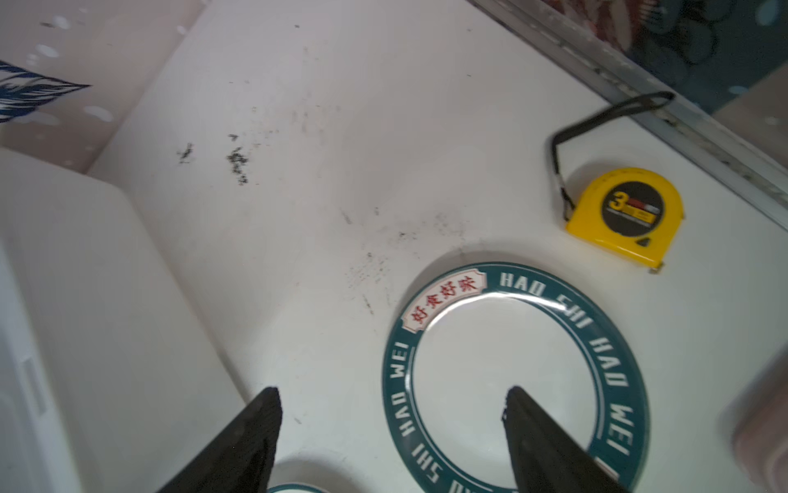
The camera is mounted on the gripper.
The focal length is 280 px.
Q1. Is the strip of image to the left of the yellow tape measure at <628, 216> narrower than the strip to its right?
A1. No

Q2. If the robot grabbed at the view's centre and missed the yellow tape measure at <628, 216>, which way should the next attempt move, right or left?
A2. Right

